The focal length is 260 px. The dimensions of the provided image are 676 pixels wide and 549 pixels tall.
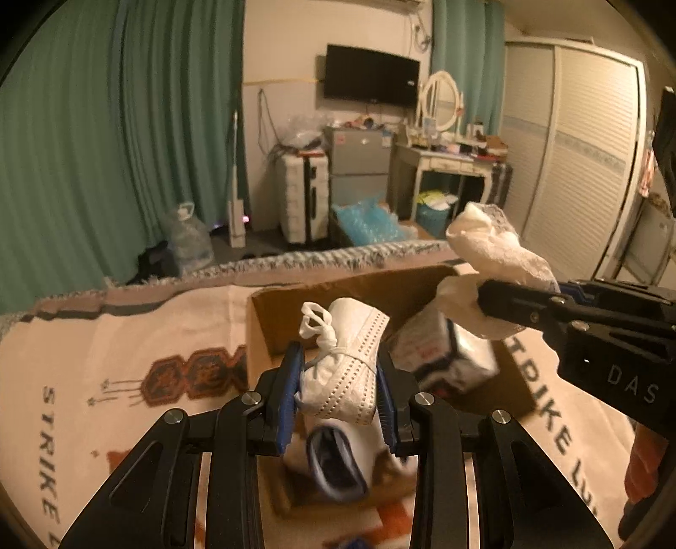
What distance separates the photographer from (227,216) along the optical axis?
1.86 m

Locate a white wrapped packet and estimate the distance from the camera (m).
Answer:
(448,354), 0.183 m

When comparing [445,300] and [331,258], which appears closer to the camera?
[445,300]

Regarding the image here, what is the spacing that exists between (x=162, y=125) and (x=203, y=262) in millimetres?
1089

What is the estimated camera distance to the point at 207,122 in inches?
55.72

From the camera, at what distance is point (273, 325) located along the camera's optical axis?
25.4 centimetres

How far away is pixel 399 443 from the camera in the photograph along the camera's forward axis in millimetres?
64

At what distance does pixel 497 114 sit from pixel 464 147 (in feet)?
2.47

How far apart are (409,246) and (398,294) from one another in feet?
0.82

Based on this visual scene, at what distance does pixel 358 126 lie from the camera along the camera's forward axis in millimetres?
1432

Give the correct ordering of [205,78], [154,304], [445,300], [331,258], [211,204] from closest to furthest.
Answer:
1. [445,300]
2. [154,304]
3. [331,258]
4. [205,78]
5. [211,204]

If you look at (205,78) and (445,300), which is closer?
(445,300)

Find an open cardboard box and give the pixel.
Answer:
(270, 321)

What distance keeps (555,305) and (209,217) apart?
83.29 inches

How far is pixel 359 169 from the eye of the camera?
1525 mm

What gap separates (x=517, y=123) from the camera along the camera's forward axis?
1.60 meters

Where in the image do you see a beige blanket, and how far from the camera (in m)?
(126,359), 0.266 m

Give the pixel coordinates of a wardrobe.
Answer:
(570, 148)

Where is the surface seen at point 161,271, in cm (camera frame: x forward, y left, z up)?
(140.3, 111.2, 7.7)

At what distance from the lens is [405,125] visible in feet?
5.40

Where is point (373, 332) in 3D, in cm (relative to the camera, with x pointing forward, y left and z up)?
(10.8, -1.6, -2.1)
